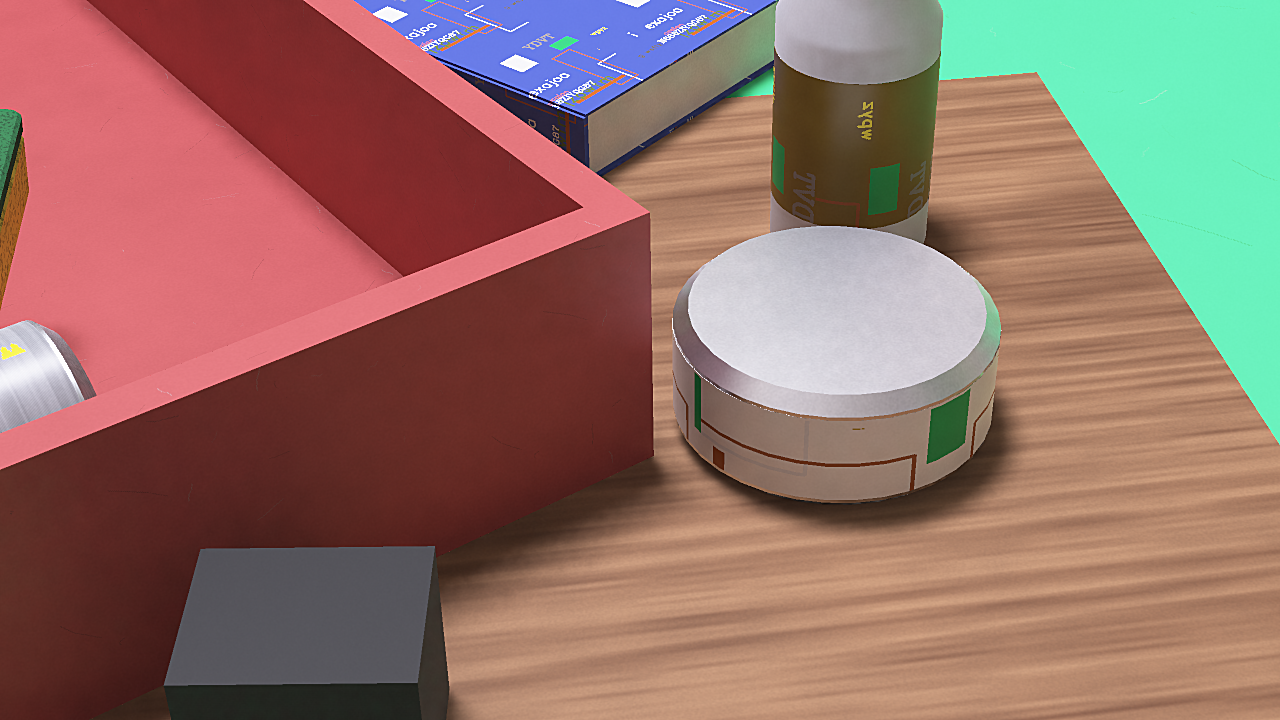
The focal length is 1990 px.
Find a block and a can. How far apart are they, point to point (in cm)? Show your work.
Block: at (311, 636), depth ≈ 40.6 cm
Can: at (834, 364), depth ≈ 49.3 cm
Offset across the image ≈ 12.8 cm
Depth offset = 49.3 - 40.6 = 8.7 cm
Distance = √(offset across the image² + depth offset²) = √(12.8² + 8.7²) = 15.5 cm
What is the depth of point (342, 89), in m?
0.574
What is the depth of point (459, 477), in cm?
48.1
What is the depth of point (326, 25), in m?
0.567
